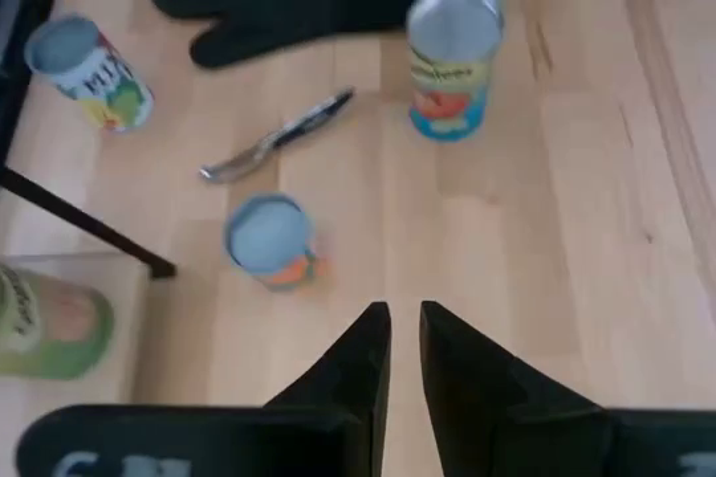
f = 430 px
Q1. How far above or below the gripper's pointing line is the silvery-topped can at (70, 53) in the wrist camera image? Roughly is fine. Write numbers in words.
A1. up eight centimetres

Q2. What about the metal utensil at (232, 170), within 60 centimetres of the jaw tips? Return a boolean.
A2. true

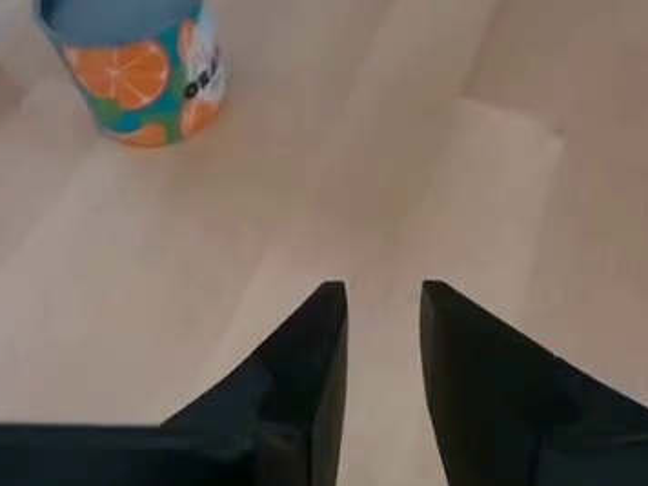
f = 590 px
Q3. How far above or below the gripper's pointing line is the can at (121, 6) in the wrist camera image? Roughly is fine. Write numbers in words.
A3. up five centimetres

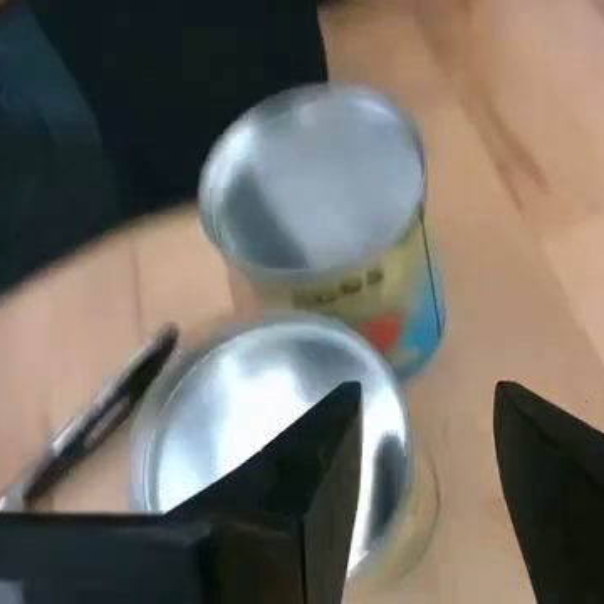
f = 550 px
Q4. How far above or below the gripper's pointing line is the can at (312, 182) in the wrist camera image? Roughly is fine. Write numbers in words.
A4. up four centimetres

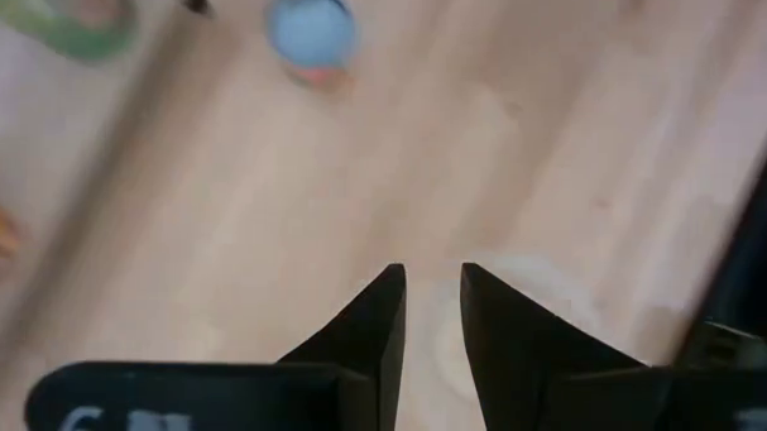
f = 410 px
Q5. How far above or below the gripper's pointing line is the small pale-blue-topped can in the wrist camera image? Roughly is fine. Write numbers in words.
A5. up nine centimetres

